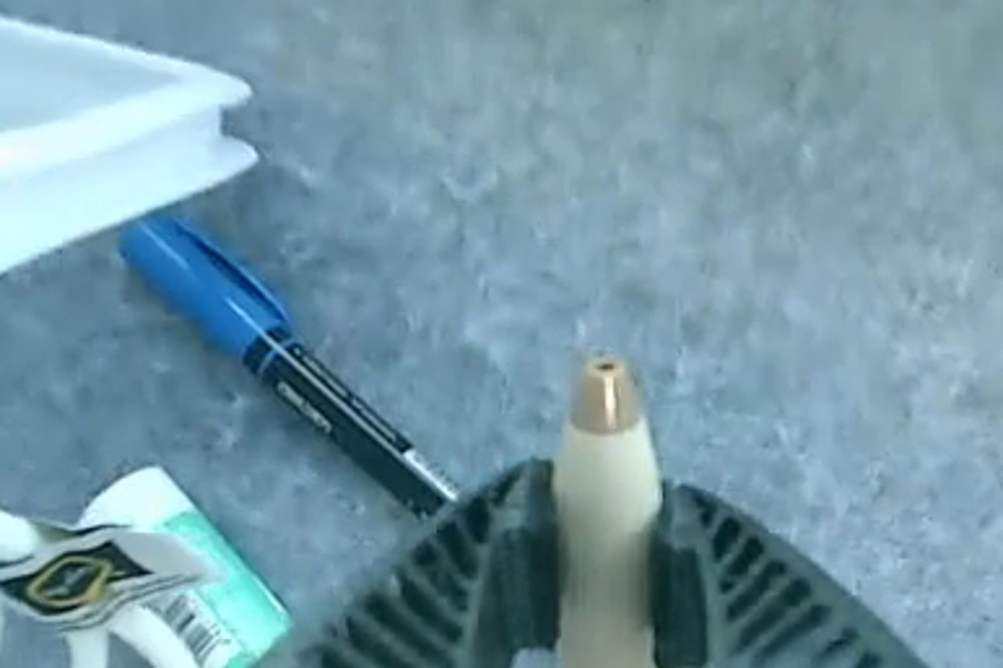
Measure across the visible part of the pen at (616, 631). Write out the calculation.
Physical size ≈ 1.0 cm
Edge pixels: (559, 631), (653, 631)
Apparent size = 653 - 559 = 94 px
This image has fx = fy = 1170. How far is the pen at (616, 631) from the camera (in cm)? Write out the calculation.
Depth = focal length · physical size / apparent size = 1170 · 1.0 / 94 = 12.4 cm
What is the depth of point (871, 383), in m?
0.260
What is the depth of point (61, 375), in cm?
25.2
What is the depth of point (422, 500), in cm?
24.0
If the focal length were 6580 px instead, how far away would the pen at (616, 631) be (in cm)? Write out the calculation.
Depth = focal length · physical size / apparent size = 6580 · 1.0 / 94 = 70.0 cm
